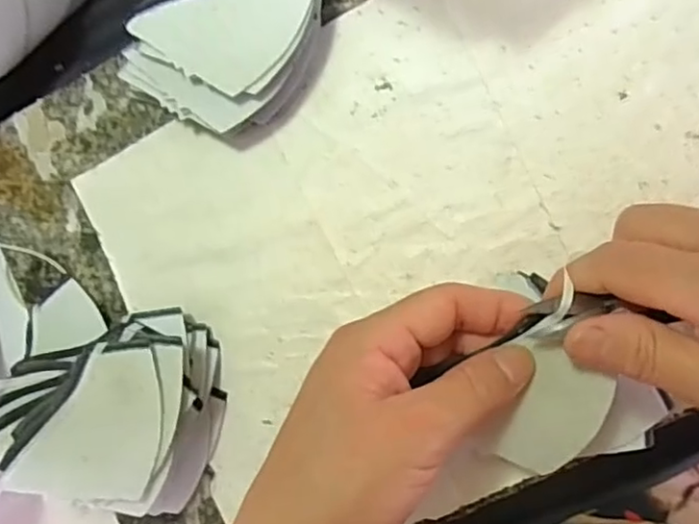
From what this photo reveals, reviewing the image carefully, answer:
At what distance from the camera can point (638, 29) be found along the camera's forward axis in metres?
0.302

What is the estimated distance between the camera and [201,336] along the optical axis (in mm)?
338

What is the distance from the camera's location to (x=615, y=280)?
0.740 feet

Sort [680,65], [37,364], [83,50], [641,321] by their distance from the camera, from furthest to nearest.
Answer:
[83,50]
[37,364]
[680,65]
[641,321]

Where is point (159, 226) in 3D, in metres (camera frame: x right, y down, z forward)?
(-0.102, -0.019, 0.356)

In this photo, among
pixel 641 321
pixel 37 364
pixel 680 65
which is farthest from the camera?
pixel 37 364

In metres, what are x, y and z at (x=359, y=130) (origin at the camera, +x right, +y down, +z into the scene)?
(0.006, -0.068, 0.332)

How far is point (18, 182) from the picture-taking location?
374mm

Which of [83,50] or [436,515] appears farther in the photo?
[83,50]

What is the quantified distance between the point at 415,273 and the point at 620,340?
12.1 cm

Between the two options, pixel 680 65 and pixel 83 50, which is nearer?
pixel 680 65

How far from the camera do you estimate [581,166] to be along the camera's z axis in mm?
305

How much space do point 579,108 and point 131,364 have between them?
0.814 ft

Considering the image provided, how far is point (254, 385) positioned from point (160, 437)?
5.4 centimetres

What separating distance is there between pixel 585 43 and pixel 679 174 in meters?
0.079

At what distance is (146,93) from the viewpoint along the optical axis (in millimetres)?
345

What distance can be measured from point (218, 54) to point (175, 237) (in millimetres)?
99

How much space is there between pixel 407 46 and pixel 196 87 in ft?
0.353

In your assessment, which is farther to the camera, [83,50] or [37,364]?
[83,50]

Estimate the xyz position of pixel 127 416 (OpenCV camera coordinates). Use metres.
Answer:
(-0.103, 0.073, 0.308)

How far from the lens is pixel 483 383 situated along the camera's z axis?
23.6cm

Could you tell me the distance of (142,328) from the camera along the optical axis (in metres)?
0.331

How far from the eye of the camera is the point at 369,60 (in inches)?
13.06
